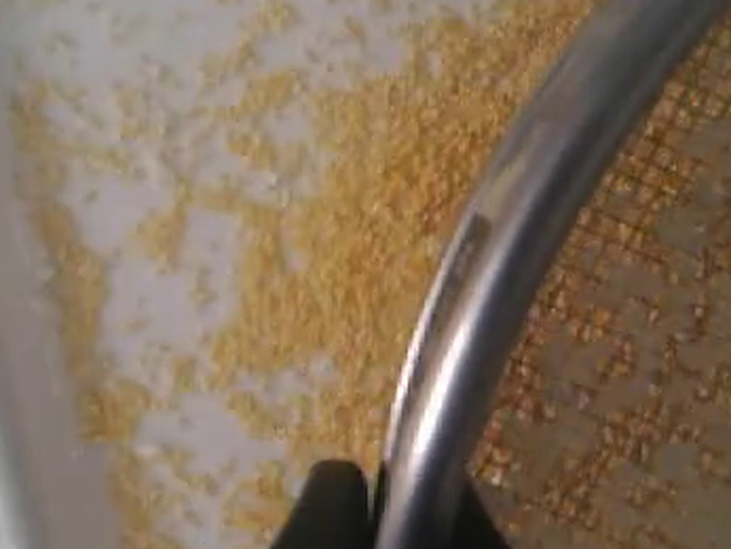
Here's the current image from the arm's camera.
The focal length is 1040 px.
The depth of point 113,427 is 0.18 m.
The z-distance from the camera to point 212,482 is 0.18 m.
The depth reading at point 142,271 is 0.18 m.
